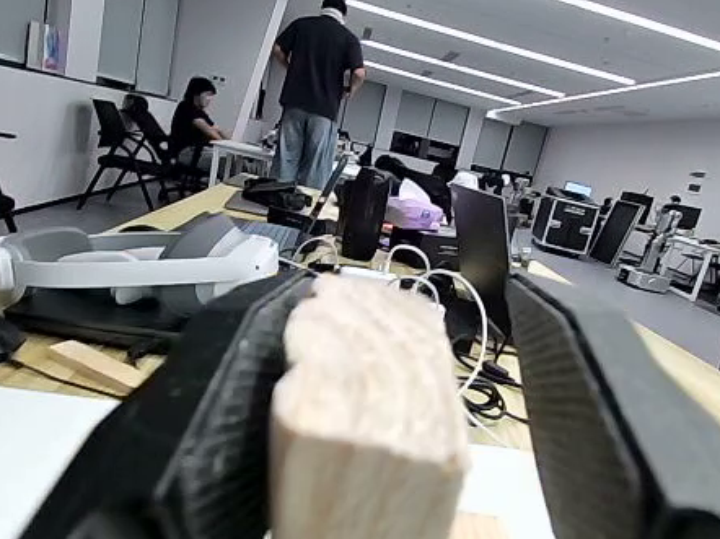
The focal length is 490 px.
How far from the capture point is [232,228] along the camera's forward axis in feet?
1.913

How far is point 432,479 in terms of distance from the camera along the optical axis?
62mm

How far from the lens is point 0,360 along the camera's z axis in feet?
1.500

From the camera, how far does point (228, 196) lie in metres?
1.560

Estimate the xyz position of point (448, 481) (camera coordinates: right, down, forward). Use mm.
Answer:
(11, 27, 62)

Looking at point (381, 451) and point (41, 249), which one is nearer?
point (381, 451)

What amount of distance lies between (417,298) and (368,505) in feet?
0.124

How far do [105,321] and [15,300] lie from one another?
4.46 inches

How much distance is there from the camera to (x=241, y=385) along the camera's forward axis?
0.220ft

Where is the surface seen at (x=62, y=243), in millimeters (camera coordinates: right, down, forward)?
(-331, -29, 597)

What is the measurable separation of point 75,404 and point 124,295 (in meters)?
0.161

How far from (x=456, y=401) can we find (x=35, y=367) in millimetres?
485

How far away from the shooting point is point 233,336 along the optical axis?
70 millimetres

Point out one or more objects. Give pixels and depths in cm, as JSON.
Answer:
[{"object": "wooden leg", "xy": [368, 469], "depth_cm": 6.2}]

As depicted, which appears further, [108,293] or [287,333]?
[108,293]

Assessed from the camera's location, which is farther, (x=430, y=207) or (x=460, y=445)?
(x=430, y=207)

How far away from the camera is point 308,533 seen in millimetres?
66

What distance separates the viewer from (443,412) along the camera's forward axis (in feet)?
0.219
